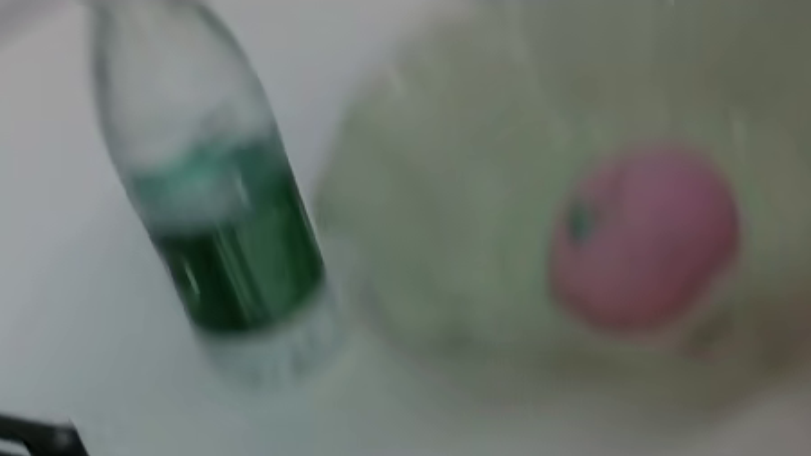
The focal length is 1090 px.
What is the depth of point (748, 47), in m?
0.432
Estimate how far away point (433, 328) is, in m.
0.424
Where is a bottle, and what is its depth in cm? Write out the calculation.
Pixel: (191, 132)
Edge pixels: (126, 185), (277, 128)
Size in the image = sqrt((277 - 126)^2 + (185 - 128)^2) = 161 px
Actual size: about 5.7 cm
Distance = focal length * actual size / size in the image = 1090 * 5.7 / 161 = 38.6 cm
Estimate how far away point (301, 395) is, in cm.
43.5
